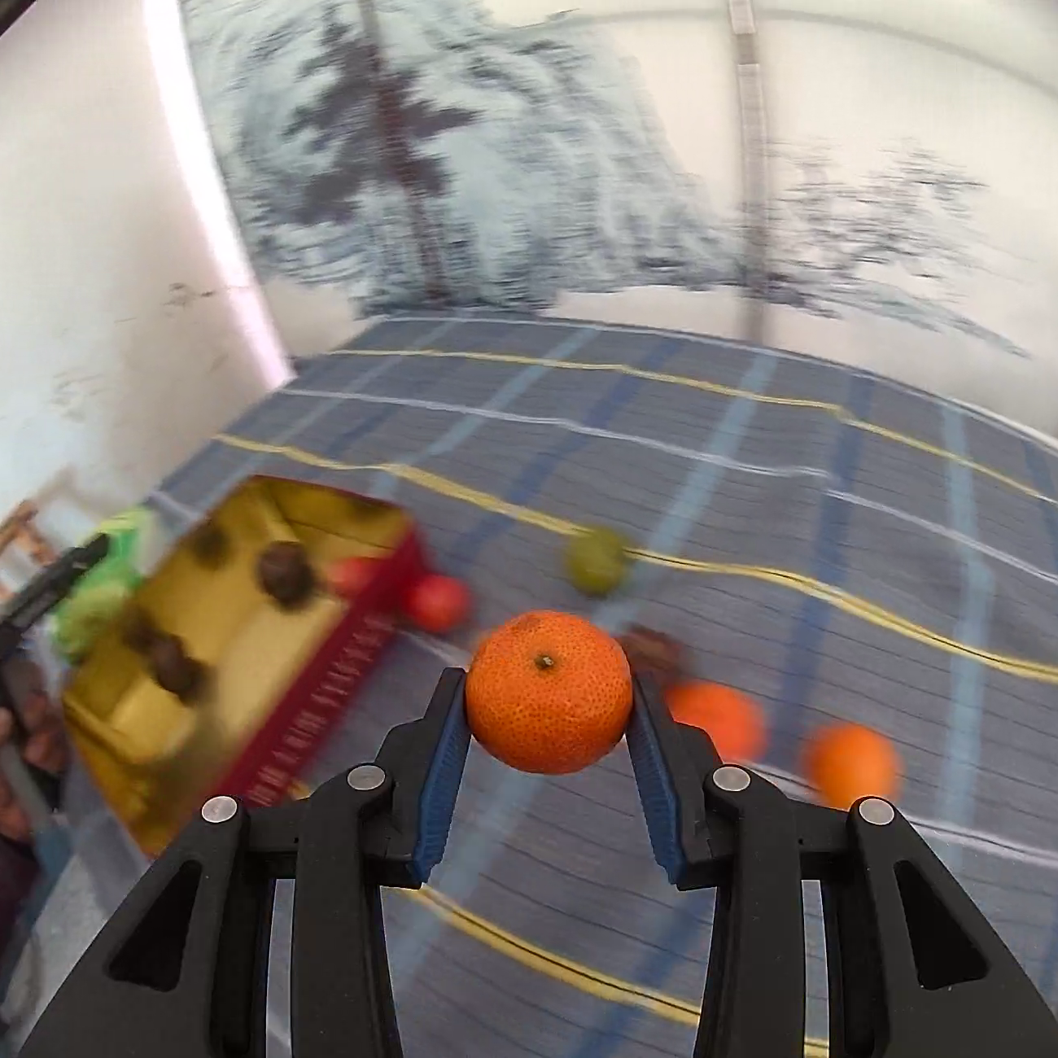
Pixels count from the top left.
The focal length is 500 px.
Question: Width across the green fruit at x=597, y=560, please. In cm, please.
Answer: 3.7

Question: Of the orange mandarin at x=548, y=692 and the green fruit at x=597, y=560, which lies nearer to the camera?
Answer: orange mandarin

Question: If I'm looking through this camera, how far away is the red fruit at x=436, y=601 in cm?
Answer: 26.1

